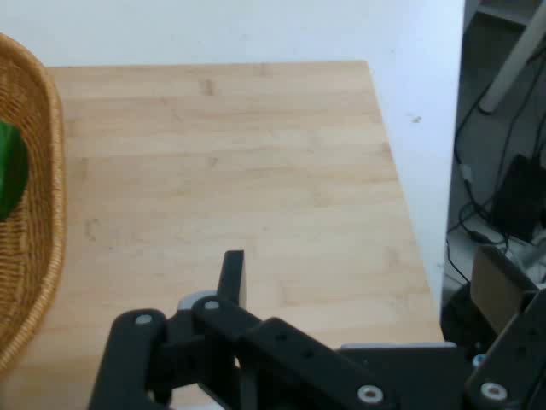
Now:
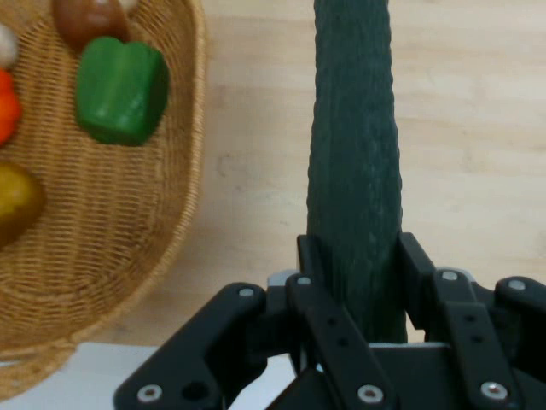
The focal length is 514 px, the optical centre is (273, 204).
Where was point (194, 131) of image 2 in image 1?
[54, 190]
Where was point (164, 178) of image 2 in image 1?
[29, 247]
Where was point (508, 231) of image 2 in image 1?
[359, 250]
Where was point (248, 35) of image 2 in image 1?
[106, 113]
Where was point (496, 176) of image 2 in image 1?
[341, 206]
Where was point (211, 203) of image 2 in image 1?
[81, 267]
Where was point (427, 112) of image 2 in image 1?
[275, 161]
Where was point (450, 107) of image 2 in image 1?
[294, 155]
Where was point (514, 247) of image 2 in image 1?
[367, 263]
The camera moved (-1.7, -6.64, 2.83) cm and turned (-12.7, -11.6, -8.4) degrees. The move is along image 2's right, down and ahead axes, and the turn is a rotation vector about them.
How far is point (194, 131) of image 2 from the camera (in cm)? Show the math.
Same point in image 1: (54, 190)
Lens distortion: small
Without the rotation = (54, 190) rotated by (12.7, 11.6, 8.4) degrees = (176, 54)
Disparity in y = 54 − 131 = -77 px
Pixels from centre = 54 − 204 = -150 px
Depth = (focal length × move down − pixels from centre × move ahead) / disparity = (514 × (-6.64) − (-150) × 2.83) / (-77) = (-3412.96 − (-424.5)) / (-77) = -2988.46 / (-77) = 38.8 cm
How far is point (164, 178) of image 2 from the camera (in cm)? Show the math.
Same point in image 1: (29, 247)
Lens distortion: small
Without the rotation = (29, 247) rotated by (12.7, 11.6, 8.4) degrees = (149, 107)
Disparity in y = 107 − 178 = -71 px
Pixels from centre = 107 − 204 = -97 px
Depth = (focal length × move down − pixels from centre × move ahead) / disparity = (514 × (-6.64) − (-97) × 2.83) / (-71) = (-3412.96 − (-274.51)) / (-71) = -3138.45 / (-71) = 44.2 cm
